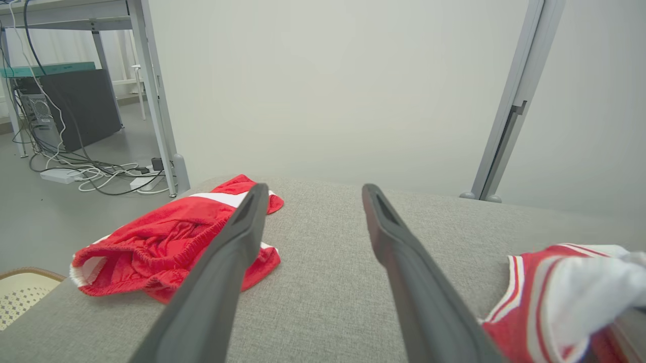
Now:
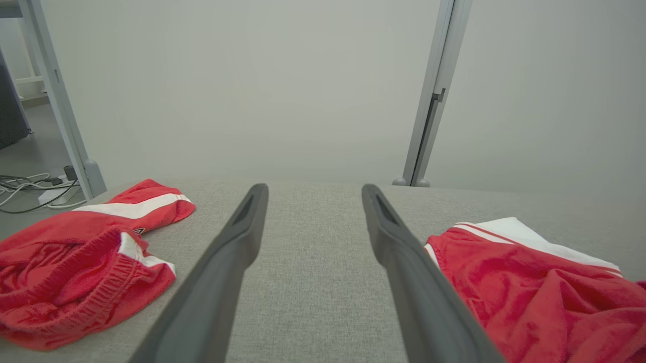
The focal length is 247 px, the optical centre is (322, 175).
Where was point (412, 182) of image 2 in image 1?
[481, 197]
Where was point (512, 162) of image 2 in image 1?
[599, 184]
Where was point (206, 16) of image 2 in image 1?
[290, 30]
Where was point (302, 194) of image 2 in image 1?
hidden
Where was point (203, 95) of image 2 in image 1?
[280, 101]
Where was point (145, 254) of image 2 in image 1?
hidden
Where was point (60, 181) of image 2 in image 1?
[148, 171]
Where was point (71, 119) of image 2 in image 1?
[167, 118]
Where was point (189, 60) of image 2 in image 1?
[271, 70]
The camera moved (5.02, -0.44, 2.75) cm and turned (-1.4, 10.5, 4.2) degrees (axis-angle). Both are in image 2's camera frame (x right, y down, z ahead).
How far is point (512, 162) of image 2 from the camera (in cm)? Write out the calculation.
Same point in image 1: (599, 184)
Lens distortion: too large to triangulate
Estimated depth ≈ 69.5 cm
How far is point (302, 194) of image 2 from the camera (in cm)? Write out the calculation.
Same point in image 1: hidden, so can't triangulate
Estimated depth ≈ 38.9 cm
